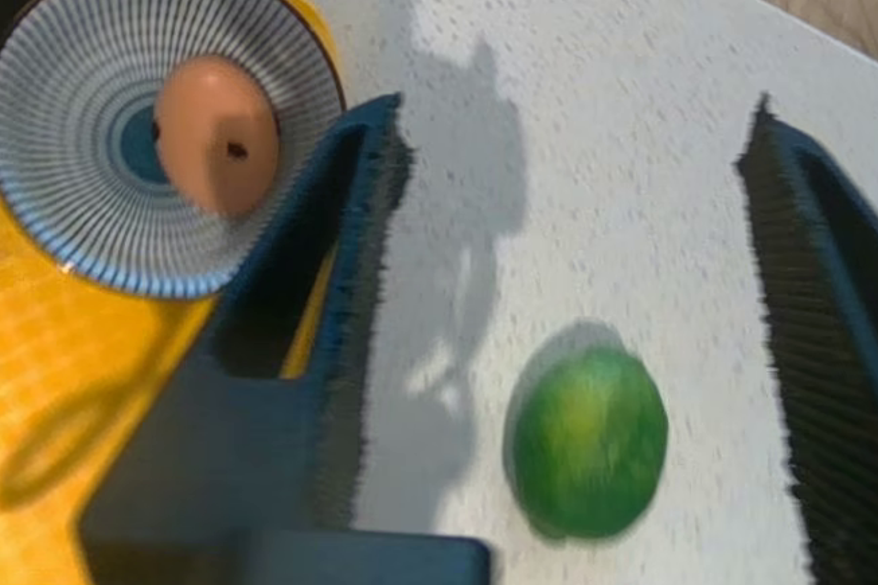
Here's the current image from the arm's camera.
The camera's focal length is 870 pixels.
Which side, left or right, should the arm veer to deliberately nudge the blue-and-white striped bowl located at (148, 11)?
left
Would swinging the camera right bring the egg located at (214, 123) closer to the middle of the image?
no
